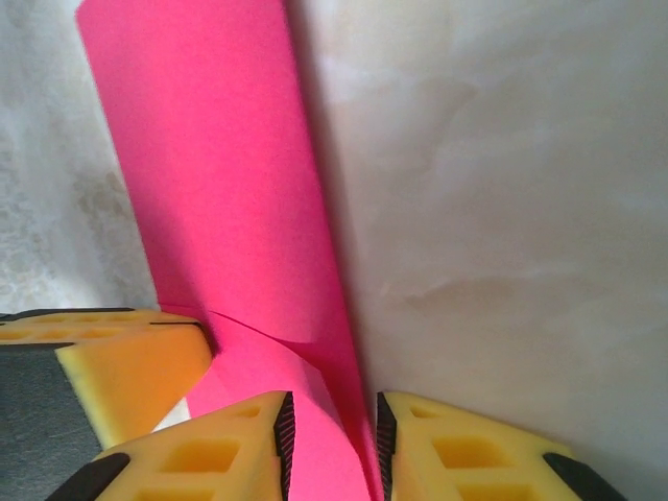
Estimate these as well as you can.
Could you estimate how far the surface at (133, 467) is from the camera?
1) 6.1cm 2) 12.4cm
1)
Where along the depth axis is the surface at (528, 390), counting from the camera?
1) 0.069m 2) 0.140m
1)
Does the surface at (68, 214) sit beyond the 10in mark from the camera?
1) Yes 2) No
2)
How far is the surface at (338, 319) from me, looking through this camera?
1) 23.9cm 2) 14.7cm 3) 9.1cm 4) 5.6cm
3)
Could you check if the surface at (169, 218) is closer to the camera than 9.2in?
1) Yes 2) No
1)
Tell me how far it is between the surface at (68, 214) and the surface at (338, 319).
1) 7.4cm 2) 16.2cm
2)
